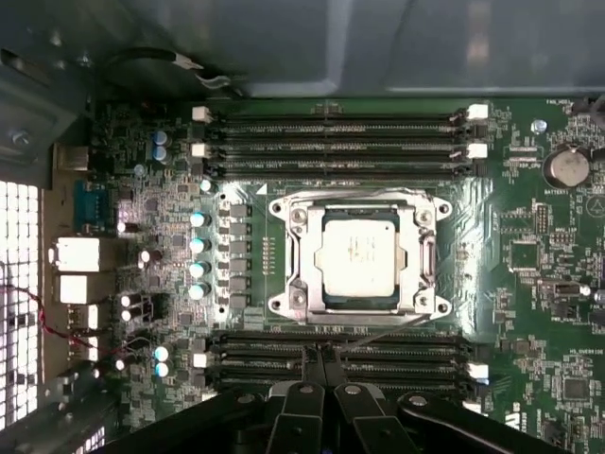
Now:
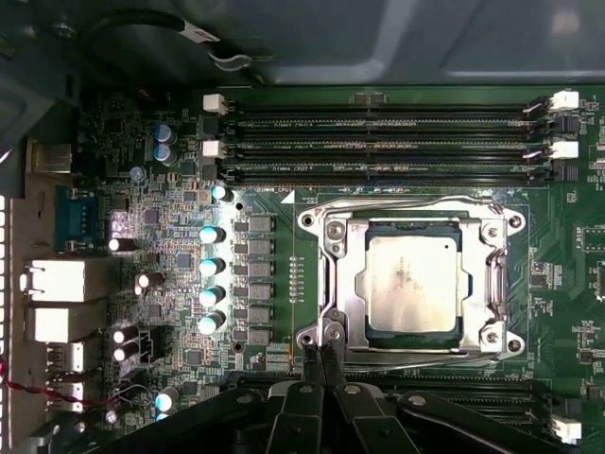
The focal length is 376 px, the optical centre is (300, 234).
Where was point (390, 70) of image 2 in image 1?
[341, 87]
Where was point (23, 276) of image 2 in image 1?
[50, 250]
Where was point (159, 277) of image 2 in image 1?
[157, 254]
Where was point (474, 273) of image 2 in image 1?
[409, 250]
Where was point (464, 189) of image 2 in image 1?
[403, 182]
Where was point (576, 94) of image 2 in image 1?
[485, 107]
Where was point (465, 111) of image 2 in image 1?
[404, 119]
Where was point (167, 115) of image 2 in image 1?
[164, 123]
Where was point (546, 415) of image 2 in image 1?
[464, 361]
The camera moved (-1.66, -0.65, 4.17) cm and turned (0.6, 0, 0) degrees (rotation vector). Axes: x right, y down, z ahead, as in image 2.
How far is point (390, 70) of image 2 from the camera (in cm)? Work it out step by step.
In image 1: (341, 87)
Lens distortion: small
Corrected for the turn = (341, 87) rotated by (-0.6, 0, 0) degrees = (341, 92)
Shift in x = 341 − 390 = -49 px
Pixels from centre = 341 − 300 = 41 px
Depth = (focal length × move right − pixels from centre × move ahead) / shift = (376 × (-1.66) − 41 × 4.17) / (-49) = (-624.16 − 170.97) / (-49) = -795.13 / (-49) = 16.2 cm
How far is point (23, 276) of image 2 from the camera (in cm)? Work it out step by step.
In image 1: (50, 250)
Lens distortion: small
Corrected for the turn = (50, 250) rotated by (-0.6, 0, 0) degrees = (50, 254)
Shift in x = 50 − 23 = 27 px
Pixels from centre = 50 − 300 = -250 px
Depth = (focal length × move right − pixels from centre × move ahead) / shift = (376 × (-1.66) − (-250) × 4.17) / 27 = (-624.16 − (-1042.5)) / 27 = 418.34 / 27 = 15.5 cm
